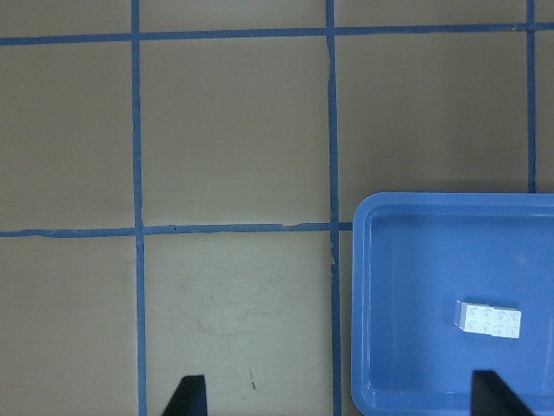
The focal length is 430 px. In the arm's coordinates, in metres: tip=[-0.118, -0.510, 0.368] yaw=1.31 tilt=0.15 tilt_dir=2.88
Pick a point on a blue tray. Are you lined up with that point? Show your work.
Blue tray: pixel (520, 252)
Going straight down, the gripper lands at: (315, 285)
Gap right in the picture ≈ 0.251 m
Gap up in the picture ≈ 0.037 m
Picture right, in the arm's axes = (cos(yaw), sin(yaw)) = (cos(1.31), sin(1.31)) = (0.258, 0.966)
Picture up, in the arm's axes = (-sin(yaw), cos(yaw)) = (-0.966, 0.258)
Move = gap right × picture right + gap up × picture up = 0.251 × (0.258, 0.966) + 0.037 × (-0.966, 0.258) = (0.029, 0.252) m
New position = tip + move = (-0.118, -0.510) + (0.029, 0.252) = (-0.089, -0.258) m
Length of the move = √(0.029² + 0.252²) = 0.254 m
Lined up (within 0.02 m)? 0.254 ≥ 0.02, so no
